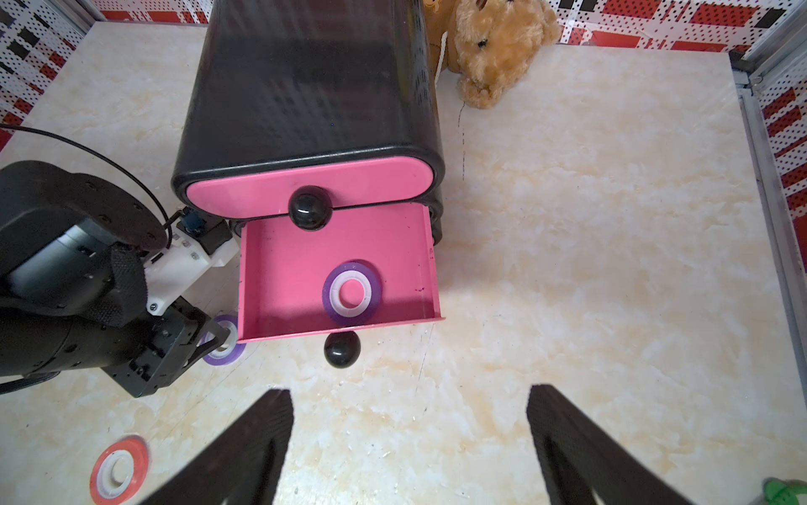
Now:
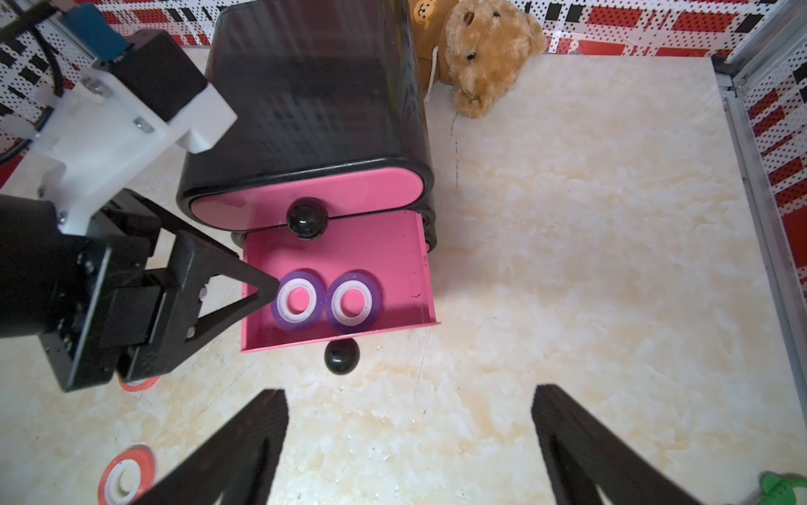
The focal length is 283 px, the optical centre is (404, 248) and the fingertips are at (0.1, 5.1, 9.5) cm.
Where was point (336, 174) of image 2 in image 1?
[342, 162]
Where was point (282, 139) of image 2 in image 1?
[282, 125]
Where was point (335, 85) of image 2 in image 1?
[340, 69]
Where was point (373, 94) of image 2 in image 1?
[381, 78]
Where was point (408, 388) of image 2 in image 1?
[409, 384]
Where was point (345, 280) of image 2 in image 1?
[344, 270]
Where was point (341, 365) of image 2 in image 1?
[341, 358]
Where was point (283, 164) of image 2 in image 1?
[284, 151]
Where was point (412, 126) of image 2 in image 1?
[424, 113]
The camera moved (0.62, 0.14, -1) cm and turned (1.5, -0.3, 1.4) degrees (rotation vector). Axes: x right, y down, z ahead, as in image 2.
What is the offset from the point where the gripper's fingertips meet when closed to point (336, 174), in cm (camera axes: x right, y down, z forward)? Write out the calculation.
Match in image 1: (342, 162)
Lens distortion: small
With the camera's turn undone = (342, 162) rotated by (-1.5, 0.3, -1.4) degrees = (342, 172)
Parallax in x = 342 - 336 = 6 px, too small to triangulate
Estimated depth ≈ 19.8 cm
Right of the camera ≈ -4.8 cm
Down from the camera ≈ -4.8 cm
Offset = (right, down, depth) - fingertips = (-4.8, -4.8, 19.8) - (0.1, 5.1, 9.5) = (-4.9, -9.9, 10.3) cm
Between the fingers? no
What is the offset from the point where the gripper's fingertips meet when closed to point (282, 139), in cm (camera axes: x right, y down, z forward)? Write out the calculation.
Match in image 1: (282, 125)
Lens distortion: small
With the camera's turn undone = (282, 125) rotated by (-1.5, 0.3, -1.4) degrees = (282, 137)
Parallax in y = 137 - 139 = -2 px, too small to triangulate
Estimated depth ≈ 21.2 cm
Right of the camera ≈ -9.2 cm
Down from the camera ≈ -7.6 cm
Offset = (right, down, depth) - fingertips = (-9.2, -7.6, 21.2) - (0.1, 5.1, 9.5) = (-9.3, -12.7, 11.7) cm
Between the fingers? no
